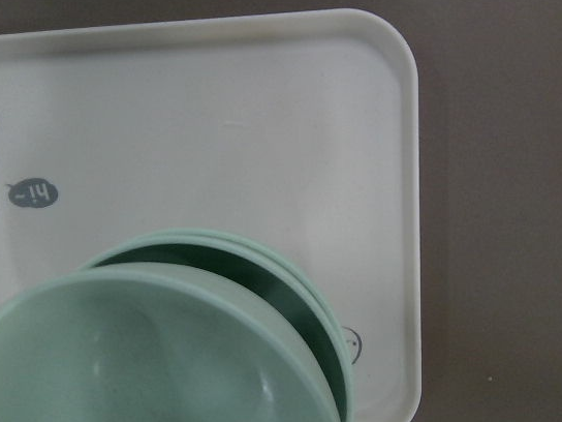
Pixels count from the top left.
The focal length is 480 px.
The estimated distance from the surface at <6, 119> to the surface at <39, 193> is four centimetres.
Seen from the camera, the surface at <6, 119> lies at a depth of twenty-six centimetres.
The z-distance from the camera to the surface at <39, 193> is twenty-six centimetres.
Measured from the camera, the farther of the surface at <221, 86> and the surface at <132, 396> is the surface at <221, 86>.
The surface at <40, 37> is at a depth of twenty-four centimetres.
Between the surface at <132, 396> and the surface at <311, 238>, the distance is eleven centimetres.
